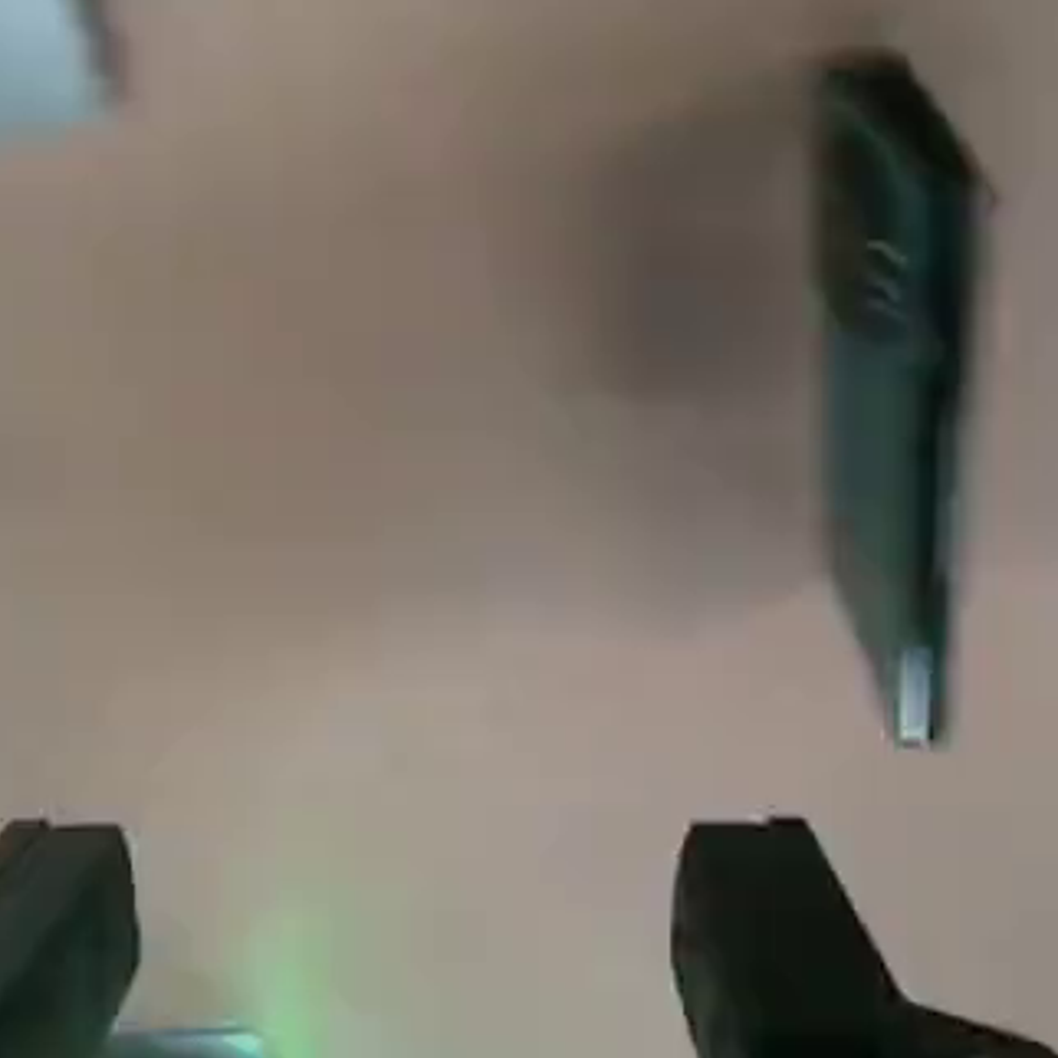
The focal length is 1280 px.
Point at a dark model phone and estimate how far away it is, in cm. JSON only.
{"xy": [898, 188], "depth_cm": 24.4}
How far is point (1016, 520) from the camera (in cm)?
36.5
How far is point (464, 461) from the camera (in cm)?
34.9
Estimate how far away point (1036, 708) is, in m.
0.41
